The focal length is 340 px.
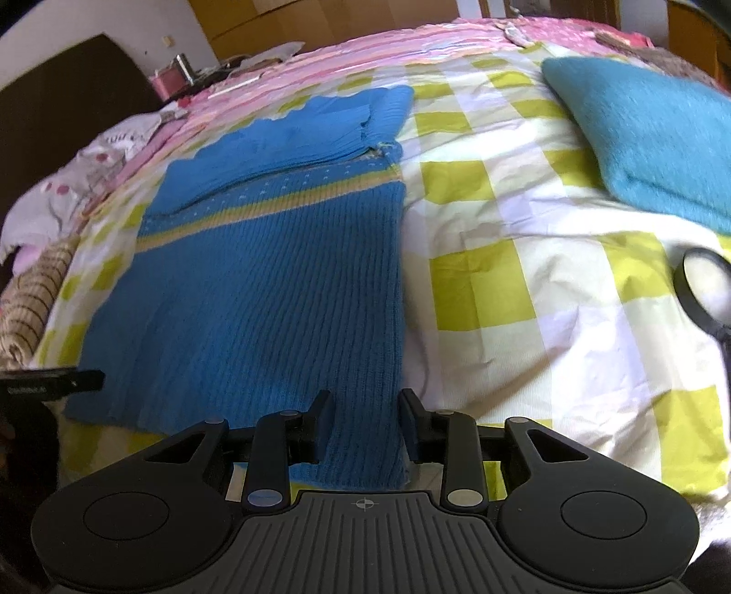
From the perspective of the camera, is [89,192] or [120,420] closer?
[120,420]

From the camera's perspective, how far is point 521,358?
0.499ft

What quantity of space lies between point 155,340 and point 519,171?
0.312m

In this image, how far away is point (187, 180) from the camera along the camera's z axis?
36.3 cm

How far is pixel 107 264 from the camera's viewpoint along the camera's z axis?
36.4 centimetres

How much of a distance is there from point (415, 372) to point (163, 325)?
19.7 cm

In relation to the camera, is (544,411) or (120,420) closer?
(544,411)

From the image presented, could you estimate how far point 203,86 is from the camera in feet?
3.867

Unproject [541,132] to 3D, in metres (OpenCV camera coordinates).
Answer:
(0.163, -0.173, 0.250)

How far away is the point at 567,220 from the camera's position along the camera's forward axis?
0.615ft

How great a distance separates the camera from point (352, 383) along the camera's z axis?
16.6cm

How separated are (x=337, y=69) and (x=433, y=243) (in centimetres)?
65.8

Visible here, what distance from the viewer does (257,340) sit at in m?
0.196

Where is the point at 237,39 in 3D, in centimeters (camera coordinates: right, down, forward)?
(-85.3, -188.0, 159.1)

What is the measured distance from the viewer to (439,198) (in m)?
0.235

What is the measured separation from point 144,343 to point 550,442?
0.274 m

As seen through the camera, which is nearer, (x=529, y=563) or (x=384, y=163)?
(x=529, y=563)
